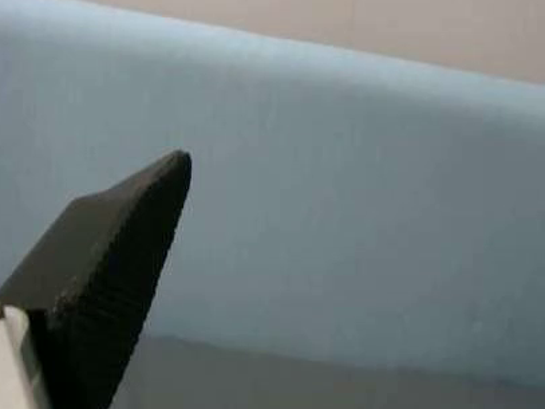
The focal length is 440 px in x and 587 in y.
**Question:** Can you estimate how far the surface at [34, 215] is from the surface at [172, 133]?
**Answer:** approx. 5.5 inches

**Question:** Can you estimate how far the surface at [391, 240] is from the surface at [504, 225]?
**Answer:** approx. 4.0 inches

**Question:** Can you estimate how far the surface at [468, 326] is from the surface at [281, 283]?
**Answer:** approx. 7.1 inches

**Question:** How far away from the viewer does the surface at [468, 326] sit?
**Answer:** approx. 15.8 inches

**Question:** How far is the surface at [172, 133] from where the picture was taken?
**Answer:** approx. 15.3 inches

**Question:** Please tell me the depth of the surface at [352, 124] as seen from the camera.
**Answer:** approx. 14.4 inches

